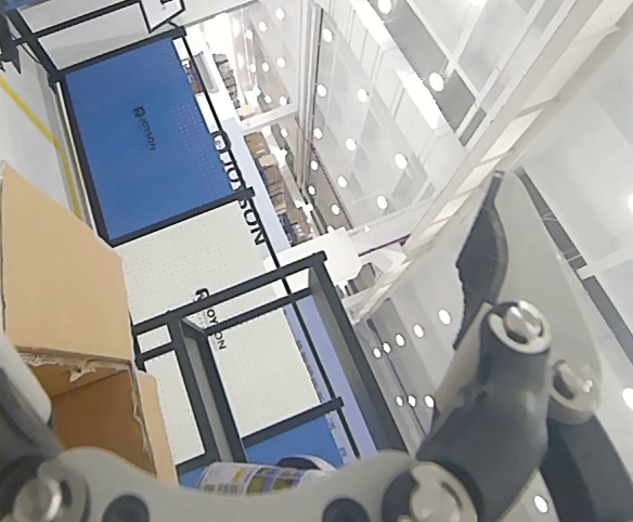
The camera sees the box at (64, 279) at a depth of 40.3 cm.
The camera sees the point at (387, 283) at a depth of 686.9 cm.
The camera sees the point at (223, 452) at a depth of 114.8 cm.
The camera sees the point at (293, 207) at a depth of 628.6 cm.
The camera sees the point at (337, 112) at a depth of 643.0 cm.
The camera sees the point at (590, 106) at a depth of 493.7 cm.
